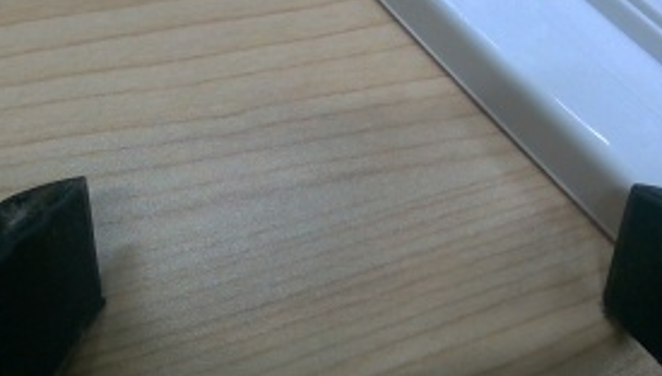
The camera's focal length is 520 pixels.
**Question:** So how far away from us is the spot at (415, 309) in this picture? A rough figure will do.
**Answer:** Somewhere near 0.10m.

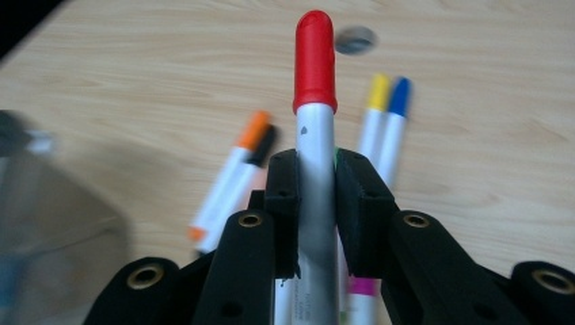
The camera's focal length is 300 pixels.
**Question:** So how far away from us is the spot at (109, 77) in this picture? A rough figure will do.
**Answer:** Somewhere near 0.40m.

